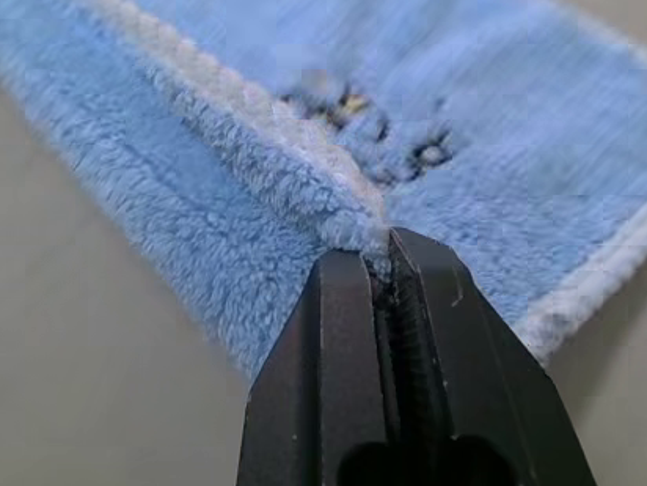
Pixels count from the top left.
Guess how far the surface at (225, 332) is from the lens. Roughly is fine. Tell me briefly.

The surface at (225, 332) sits 11 cm from the camera.

the surface at (66, 54) further than 8.7 cm from cam
Write 1 for yes and 0 for no.

1

I want the depth gap: how far behind the surface at (369, 249) is the surface at (164, 95)? Roughly is fine. Tell me briefly.

With the surface at (369, 249) set to zero depth, the surface at (164, 95) sits at 4 cm.

what is distance of the surface at (526, 167) to the camera
Roughly is fine. Tell me briefly.

Measured from the camera, the surface at (526, 167) is 14 cm away.

Tell me how far into the scene the surface at (66, 71) sits, measured from the camera. Roughly is fine. Tell me briefly.

The surface at (66, 71) appears at a camera distance of 15 cm.

From this vantage point, how far off is the surface at (437, 165)? Roughly is fine. Tell me briefly.

The range from the camera to the surface at (437, 165) is 13 cm.

How far is it from the surface at (66, 54) over to the surface at (164, 95)? Roughly is fine. Tell me briefly.

Going straight from the surface at (66, 54) to the surface at (164, 95) covers 4 cm.

